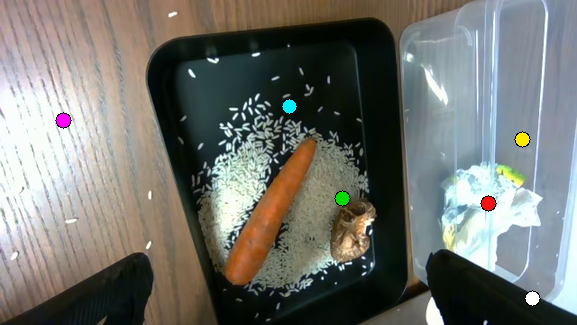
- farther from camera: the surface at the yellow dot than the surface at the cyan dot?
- Yes.
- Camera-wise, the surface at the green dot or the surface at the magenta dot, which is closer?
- The surface at the magenta dot.
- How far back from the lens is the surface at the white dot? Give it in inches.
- Around 2.5 in.
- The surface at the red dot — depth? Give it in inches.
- Around 12.5 in.
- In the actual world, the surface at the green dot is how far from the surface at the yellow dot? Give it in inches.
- Around 8.7 in.
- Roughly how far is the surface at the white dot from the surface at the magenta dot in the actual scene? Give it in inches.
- Around 9.5 in.
